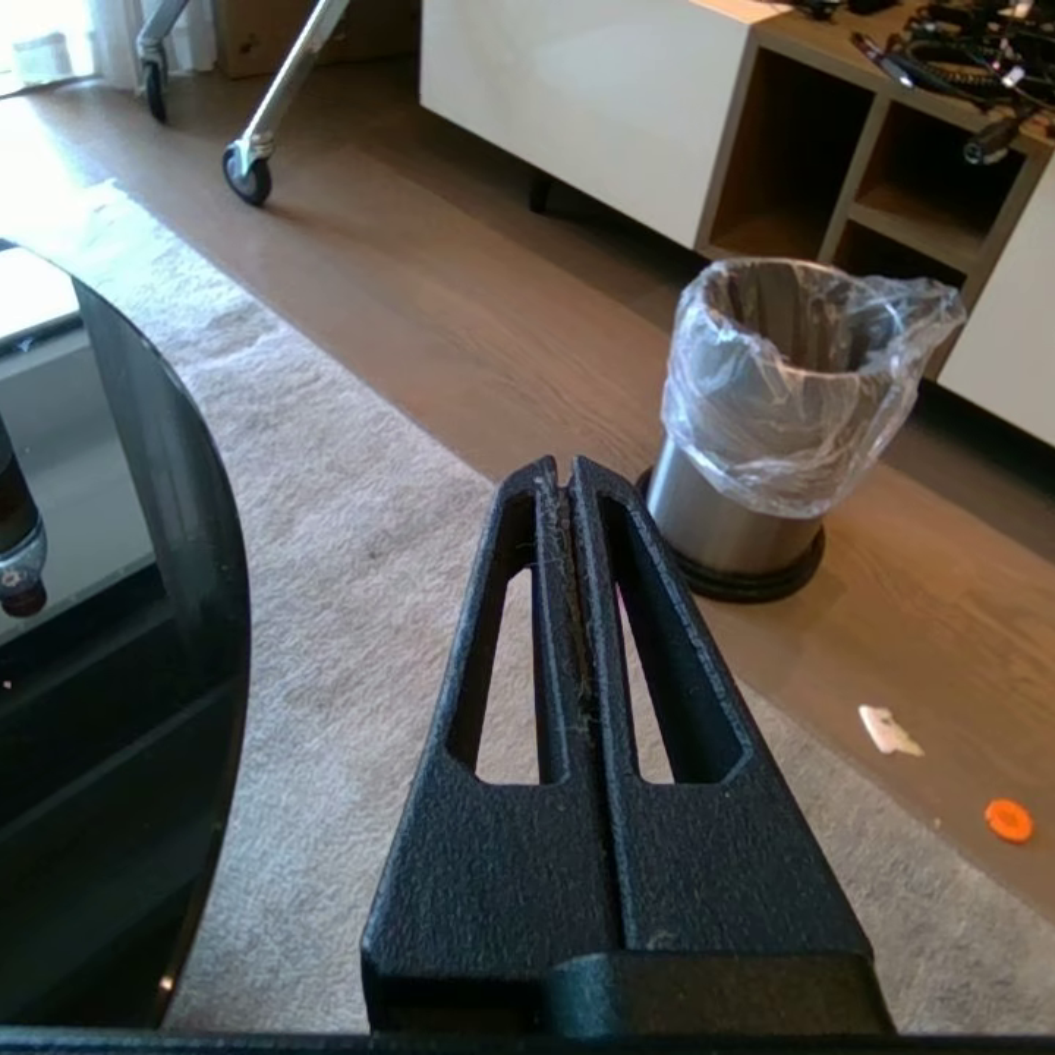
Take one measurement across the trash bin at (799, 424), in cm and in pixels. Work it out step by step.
Real size ≈ 21.8 cm
Edges: (669, 347), (870, 467)
Size in pixels = √((870 - 669)² + (467 - 347)²) = 234 px
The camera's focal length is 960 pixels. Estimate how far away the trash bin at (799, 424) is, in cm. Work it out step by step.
Distance = focal length · real size / size in pixels = 960 · 21.8 / 234 = 89.4 cm
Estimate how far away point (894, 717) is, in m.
0.986
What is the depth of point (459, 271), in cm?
151.7
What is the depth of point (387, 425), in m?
1.250
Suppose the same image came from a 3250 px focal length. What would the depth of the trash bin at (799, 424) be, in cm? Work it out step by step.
Distance = focal length · real size / size in pixels = 3250 · 21.8 / 234 = 302.8 cm
